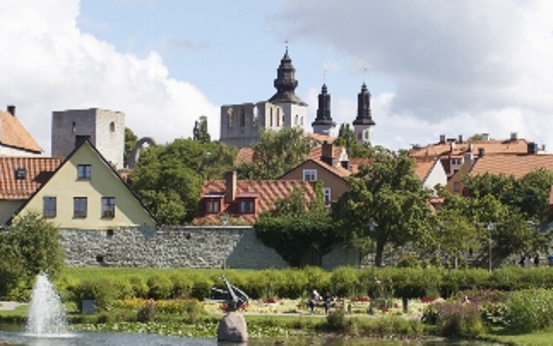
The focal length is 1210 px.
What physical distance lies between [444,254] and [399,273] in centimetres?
1007

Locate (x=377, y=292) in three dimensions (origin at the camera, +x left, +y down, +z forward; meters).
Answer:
(-3.93, 4.63, 47.47)

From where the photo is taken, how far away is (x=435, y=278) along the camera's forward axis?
47786 mm

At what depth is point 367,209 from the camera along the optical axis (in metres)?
57.4

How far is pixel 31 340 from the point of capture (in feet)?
115

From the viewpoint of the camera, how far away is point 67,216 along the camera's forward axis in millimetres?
62186

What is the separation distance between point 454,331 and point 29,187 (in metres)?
35.4

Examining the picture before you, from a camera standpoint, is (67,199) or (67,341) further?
(67,199)

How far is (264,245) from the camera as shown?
199 feet

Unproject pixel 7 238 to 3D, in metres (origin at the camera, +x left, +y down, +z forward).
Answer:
(11.52, 2.82, 51.85)

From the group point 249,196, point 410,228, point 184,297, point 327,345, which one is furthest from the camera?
point 249,196

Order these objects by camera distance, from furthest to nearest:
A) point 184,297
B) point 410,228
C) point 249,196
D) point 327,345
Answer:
point 249,196 → point 410,228 → point 184,297 → point 327,345

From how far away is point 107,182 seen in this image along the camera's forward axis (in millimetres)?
62246

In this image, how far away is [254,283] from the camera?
1924 inches

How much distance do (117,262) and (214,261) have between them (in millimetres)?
5117

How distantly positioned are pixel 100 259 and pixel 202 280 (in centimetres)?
1531

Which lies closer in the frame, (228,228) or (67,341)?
(67,341)

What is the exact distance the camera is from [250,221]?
221ft

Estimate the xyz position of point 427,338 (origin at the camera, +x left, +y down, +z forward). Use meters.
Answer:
(-4.57, 5.00, 37.04)

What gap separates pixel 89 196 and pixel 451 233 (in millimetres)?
18780

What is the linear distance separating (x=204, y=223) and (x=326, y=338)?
30.4 meters

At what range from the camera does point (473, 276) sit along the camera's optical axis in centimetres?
4755

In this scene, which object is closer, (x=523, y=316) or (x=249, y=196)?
(x=523, y=316)
